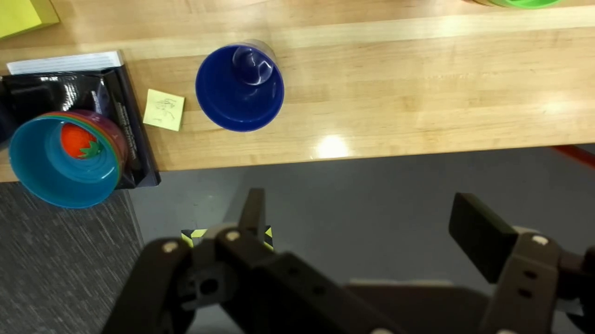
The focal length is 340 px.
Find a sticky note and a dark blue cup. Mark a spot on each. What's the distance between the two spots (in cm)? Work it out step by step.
Sticky note: pixel (164, 109), depth ~ 49.3 cm
Dark blue cup: pixel (239, 88), depth ~ 45.5 cm
Offset across the image ~ 11.7 cm
Depth offset = 49.3 - 45.5 = 3.8 cm
Total distance = sqrt(offset across the image**2 + depth offset**2) = sqrt(11.7**2 + 3.8**2) = 12.3 cm
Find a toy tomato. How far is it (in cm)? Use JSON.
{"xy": [76, 142], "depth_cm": 39.4}
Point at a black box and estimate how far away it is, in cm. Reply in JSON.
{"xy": [46, 88], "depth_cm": 43.1}
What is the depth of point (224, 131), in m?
0.52
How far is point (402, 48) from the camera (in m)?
0.47
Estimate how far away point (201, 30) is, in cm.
45.7
